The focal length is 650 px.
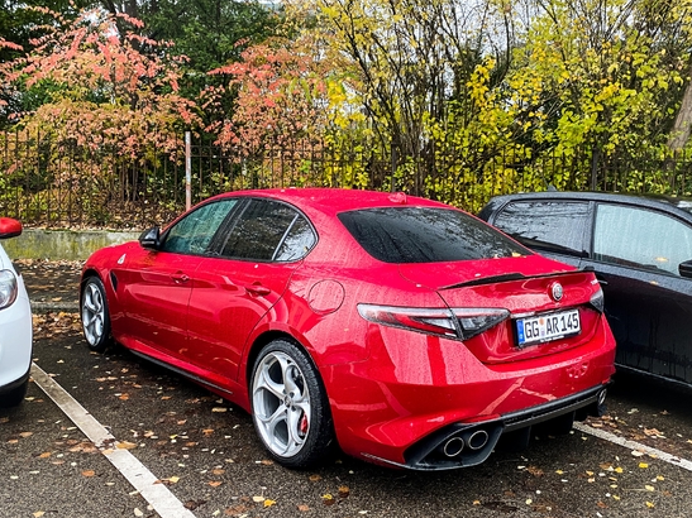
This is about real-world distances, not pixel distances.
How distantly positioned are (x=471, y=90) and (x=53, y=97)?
8.80m

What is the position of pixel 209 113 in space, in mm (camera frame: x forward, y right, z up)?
(15583, -3269, 3497)

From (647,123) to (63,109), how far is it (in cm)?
1053

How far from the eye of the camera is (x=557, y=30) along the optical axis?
9502 mm

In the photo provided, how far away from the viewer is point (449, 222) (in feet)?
12.5

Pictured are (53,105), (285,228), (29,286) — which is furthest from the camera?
(53,105)

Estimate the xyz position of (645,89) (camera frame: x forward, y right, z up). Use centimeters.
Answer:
(921, 428, 243)

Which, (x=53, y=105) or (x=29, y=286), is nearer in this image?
(x=29, y=286)

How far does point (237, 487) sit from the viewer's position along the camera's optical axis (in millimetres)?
3148

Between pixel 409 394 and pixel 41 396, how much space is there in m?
2.87

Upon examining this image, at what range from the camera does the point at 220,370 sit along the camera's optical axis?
385 centimetres

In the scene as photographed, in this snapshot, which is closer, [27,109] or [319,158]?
[319,158]

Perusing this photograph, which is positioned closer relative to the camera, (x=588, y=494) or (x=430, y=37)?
(x=588, y=494)

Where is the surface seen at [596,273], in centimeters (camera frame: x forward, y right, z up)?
(449, 174, -10)

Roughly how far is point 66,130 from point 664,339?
1103 centimetres

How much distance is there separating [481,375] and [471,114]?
7.65m

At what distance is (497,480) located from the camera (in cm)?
325

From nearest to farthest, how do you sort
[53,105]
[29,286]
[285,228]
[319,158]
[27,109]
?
[285,228] → [29,286] → [319,158] → [53,105] → [27,109]

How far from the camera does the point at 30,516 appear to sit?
9.43ft

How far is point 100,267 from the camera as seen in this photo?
5386 mm

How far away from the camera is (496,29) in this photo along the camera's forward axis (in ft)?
32.9

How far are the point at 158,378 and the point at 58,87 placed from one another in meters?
14.2

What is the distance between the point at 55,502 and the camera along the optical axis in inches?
118
